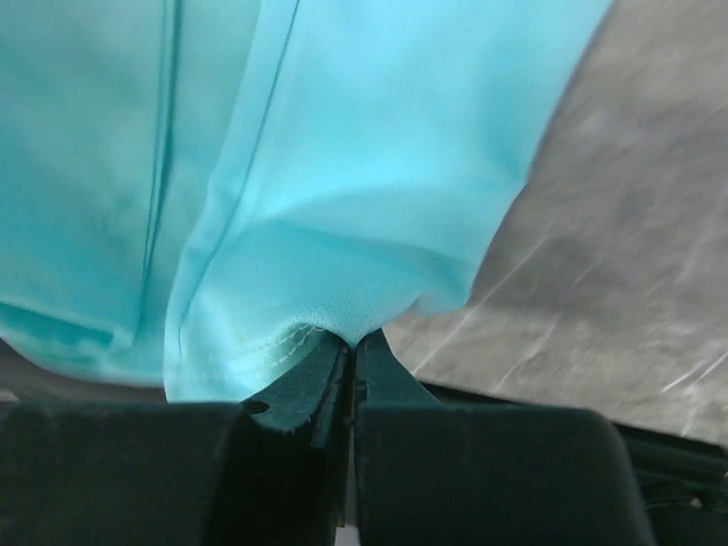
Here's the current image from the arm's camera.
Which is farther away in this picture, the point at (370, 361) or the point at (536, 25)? the point at (536, 25)
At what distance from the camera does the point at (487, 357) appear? 20.8 cm
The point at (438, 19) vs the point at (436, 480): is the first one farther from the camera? yes
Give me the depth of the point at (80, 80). 16.4 cm
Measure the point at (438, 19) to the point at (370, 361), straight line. 11.3 cm
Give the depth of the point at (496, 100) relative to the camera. 15.4 cm
